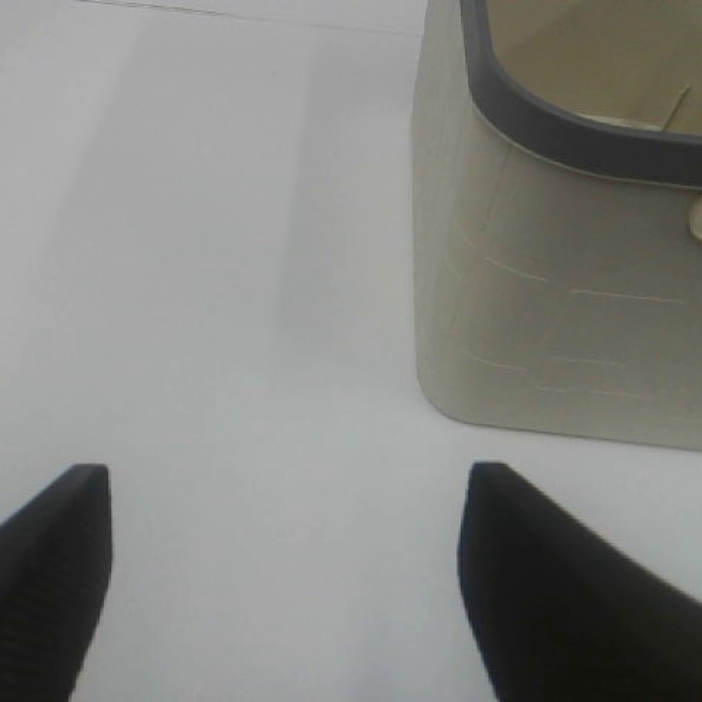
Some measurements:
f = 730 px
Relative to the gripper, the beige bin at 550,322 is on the right.
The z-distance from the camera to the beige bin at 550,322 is 34 cm.
